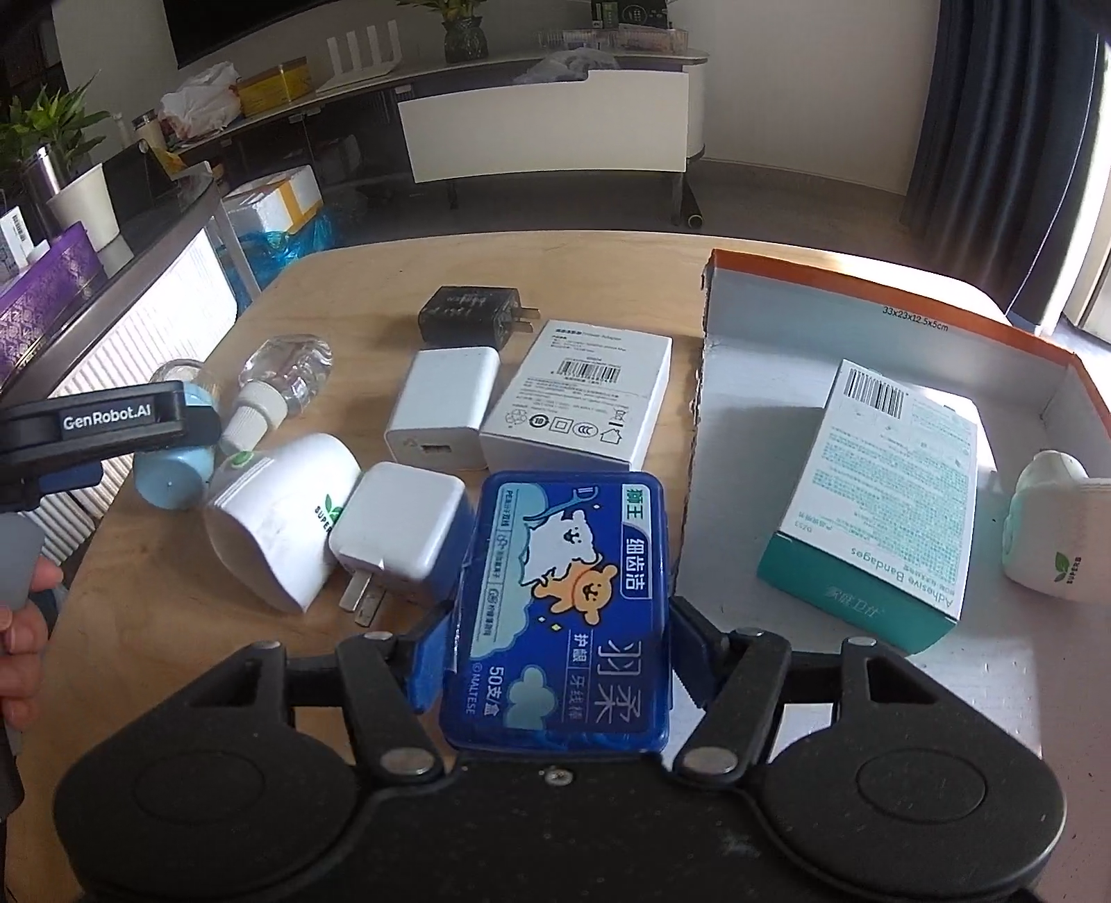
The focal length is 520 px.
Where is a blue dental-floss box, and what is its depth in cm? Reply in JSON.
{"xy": [566, 591], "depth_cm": 12.1}
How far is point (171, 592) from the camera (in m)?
0.182
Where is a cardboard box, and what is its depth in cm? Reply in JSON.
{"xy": [896, 306], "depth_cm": 20.1}
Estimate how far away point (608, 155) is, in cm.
90.9
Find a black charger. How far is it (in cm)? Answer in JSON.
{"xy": [473, 317], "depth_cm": 24.3}
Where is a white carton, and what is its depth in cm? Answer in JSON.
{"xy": [584, 403], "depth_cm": 19.0}
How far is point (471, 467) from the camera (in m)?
0.206
